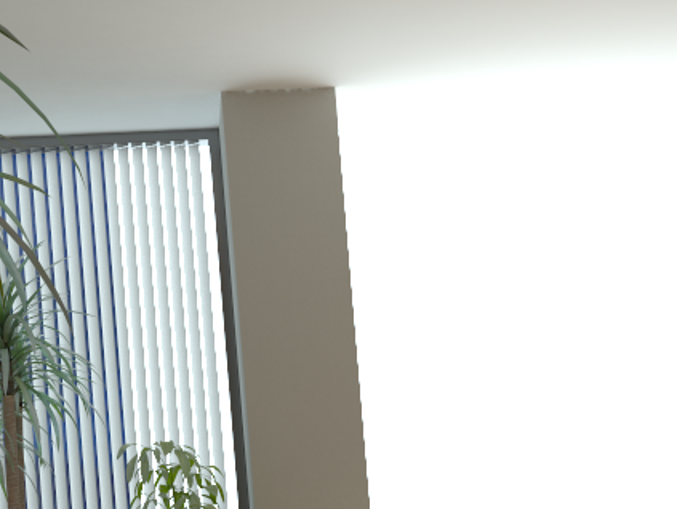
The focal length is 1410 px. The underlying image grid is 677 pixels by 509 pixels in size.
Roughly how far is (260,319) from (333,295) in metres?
0.41

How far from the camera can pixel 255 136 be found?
7.61 m

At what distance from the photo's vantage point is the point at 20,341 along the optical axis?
745 centimetres

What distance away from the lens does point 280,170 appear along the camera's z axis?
759 centimetres

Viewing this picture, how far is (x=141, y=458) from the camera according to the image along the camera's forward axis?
23.4 ft

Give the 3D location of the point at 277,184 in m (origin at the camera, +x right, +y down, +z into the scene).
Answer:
(-0.31, -0.36, 7.58)

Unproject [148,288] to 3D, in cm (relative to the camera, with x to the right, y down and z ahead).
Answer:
(-110, 21, 839)

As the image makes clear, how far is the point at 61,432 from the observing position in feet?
26.9

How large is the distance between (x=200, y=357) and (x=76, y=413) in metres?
0.78

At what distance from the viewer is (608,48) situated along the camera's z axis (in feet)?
23.9

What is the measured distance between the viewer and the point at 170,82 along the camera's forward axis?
7.38 meters

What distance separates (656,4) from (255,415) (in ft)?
9.48

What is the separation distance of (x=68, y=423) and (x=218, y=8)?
3033mm

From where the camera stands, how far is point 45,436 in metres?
8.21

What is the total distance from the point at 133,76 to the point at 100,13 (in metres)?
1.01

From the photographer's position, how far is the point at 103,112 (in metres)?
7.91

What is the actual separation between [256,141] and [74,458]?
7.08 feet

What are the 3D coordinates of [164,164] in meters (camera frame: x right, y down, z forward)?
(-1.02, -0.52, 8.52)
